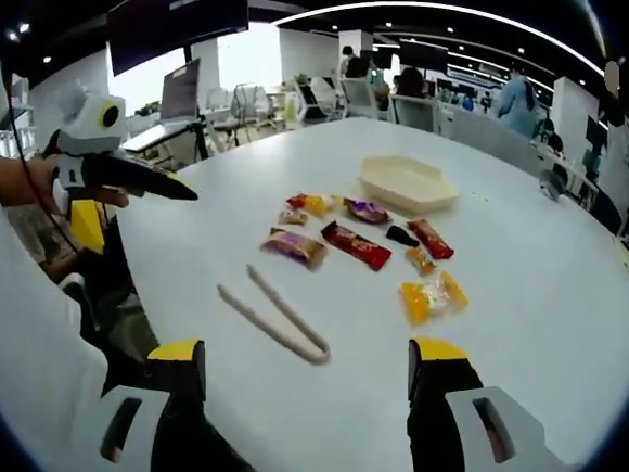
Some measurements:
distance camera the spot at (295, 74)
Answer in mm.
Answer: Approximately 4561 mm.
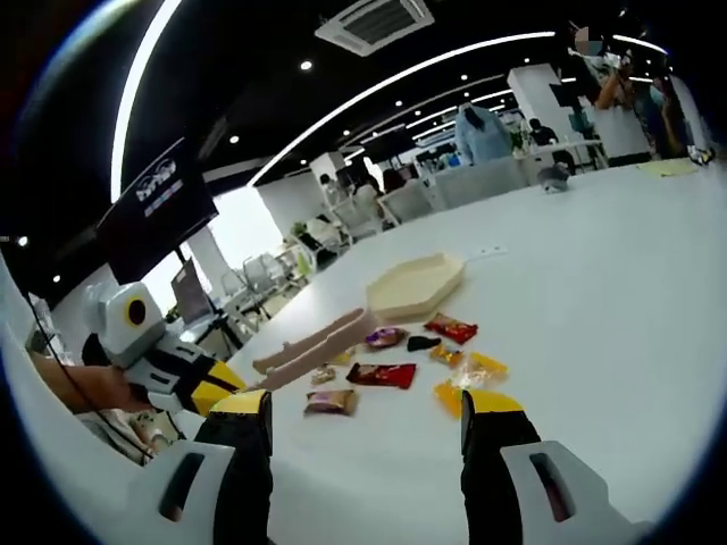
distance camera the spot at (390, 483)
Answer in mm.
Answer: Approximately 162 mm.
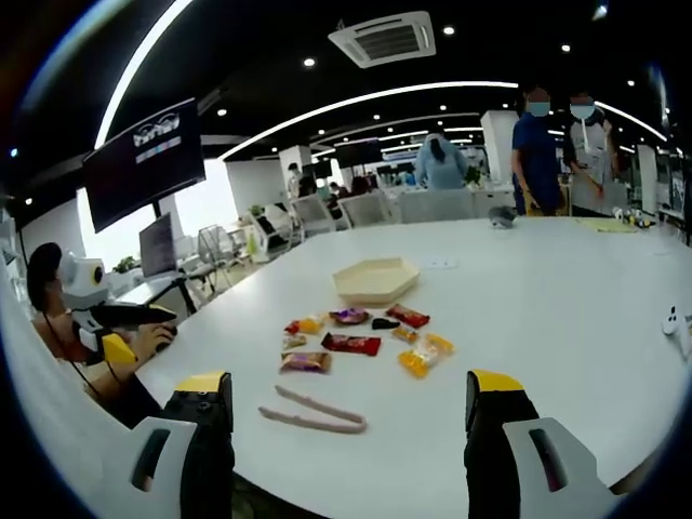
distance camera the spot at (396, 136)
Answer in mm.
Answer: Approximately 5503 mm.
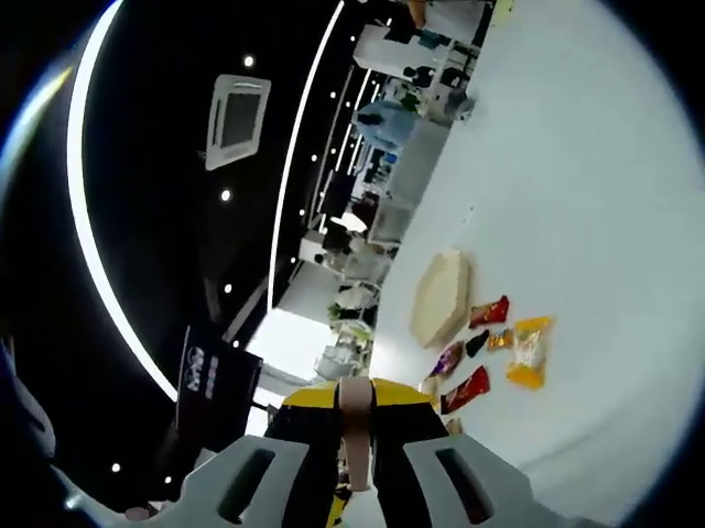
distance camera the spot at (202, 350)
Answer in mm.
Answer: Approximately 749 mm.
